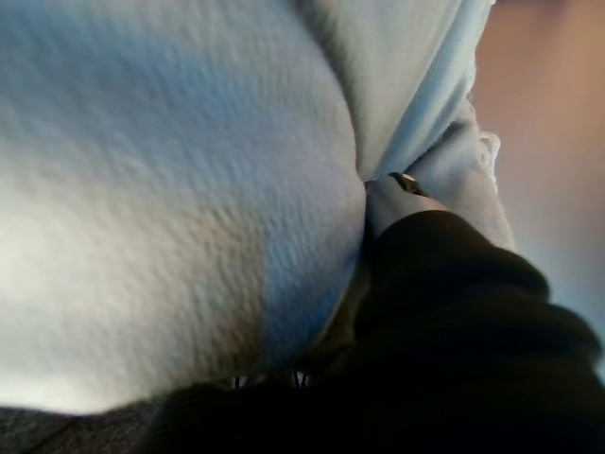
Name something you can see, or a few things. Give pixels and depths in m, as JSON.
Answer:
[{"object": "cushion", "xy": [171, 189], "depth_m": 0.050}]

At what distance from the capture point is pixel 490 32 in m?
0.535

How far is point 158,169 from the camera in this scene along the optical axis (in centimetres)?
4.8

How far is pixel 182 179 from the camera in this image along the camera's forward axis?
50 mm
